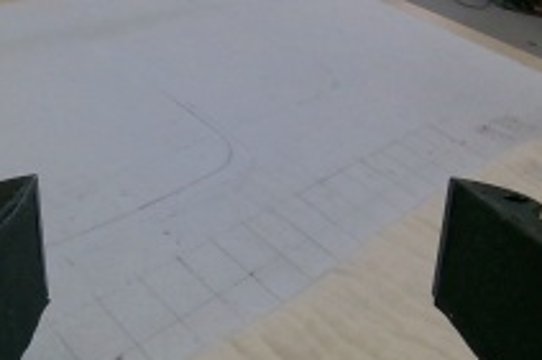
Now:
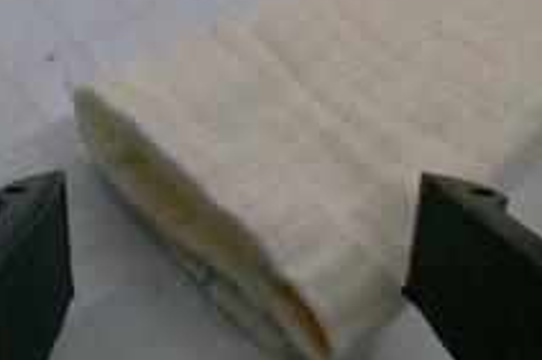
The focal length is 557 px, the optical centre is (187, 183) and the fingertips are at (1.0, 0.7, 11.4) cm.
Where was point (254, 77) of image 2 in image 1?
out of view
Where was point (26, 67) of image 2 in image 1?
out of view
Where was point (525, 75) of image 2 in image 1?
out of view
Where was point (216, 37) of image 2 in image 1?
[236, 348]
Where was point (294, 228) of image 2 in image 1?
out of view
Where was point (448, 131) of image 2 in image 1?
out of view
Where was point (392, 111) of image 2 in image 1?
out of view
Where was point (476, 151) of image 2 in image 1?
out of view
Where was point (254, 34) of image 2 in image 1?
[263, 343]
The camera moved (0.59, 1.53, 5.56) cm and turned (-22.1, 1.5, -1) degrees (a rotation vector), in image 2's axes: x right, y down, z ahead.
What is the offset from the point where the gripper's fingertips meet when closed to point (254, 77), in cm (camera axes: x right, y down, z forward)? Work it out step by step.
Same point in image 1: out of view, so can't triangulate
Estimated depth ≈ 11.9 cm
Right of the camera = (x − centre x) × depth ÷ focal length = (254 − 187) × 11.9 ÷ 557 = 1.4 cm
Down from the camera = (y − centre y) × depth ÷ focal length = (77 − 183) × 11.9 ÷ 557 = -2.3 cm
Offset = (right, down, depth) − fingertips = (1.4, -2.3, 11.9) − (1.0, 0.7, 11.4) = (0.4, -3.0, 0.5) cm
Between the fingers? no
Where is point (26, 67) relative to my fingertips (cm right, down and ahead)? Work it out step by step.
Same point in image 1: out of view, so can't triangulate
Estimated depth ≈ 13.6 cm
Right of the camera = (x − centre x) × depth ÷ focal length = (26 − 187) × 13.6 ÷ 557 = -3.9 cm
Down from the camera = (y − centre y) × depth ÷ focal length = (67 − 183) × 13.6 ÷ 557 = -2.8 cm
Offset = (right, down, depth) − fingertips = (-3.9, -2.8, 13.6) − (1.0, 0.7, 11.4) = (-4.9, -3.5, 2.2) cm
Between the fingers? no
